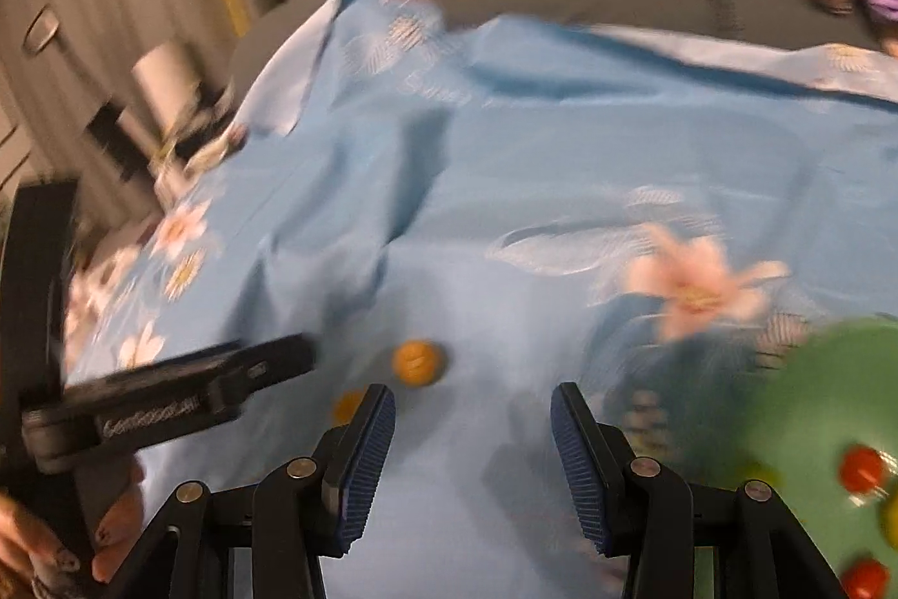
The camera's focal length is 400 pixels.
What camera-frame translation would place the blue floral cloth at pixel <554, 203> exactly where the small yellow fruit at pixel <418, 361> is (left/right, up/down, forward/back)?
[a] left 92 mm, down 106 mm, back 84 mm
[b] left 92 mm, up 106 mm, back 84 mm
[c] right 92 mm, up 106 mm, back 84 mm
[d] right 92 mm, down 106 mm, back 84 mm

a

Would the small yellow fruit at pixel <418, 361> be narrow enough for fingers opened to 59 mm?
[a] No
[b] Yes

b

